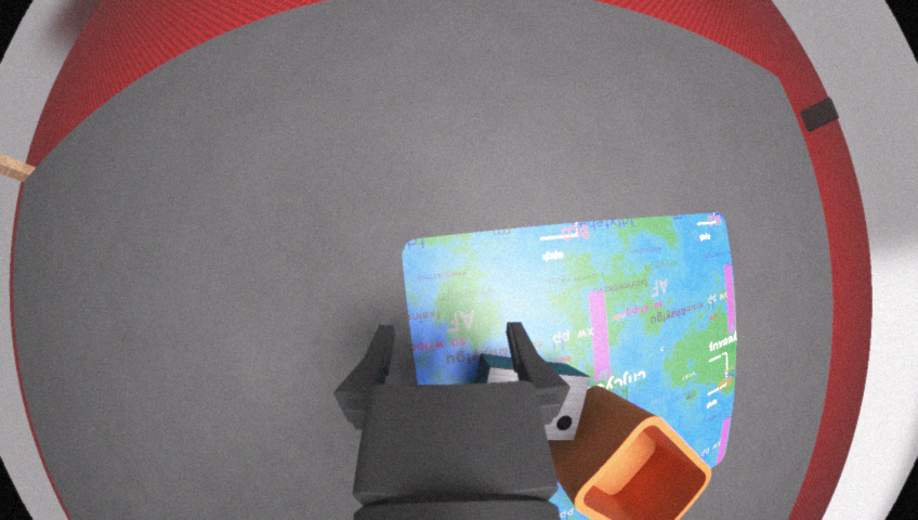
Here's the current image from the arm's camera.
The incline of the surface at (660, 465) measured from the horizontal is 90 degrees.
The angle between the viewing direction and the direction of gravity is 7 degrees.
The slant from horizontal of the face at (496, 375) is 0 degrees.
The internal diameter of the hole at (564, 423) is 12mm.
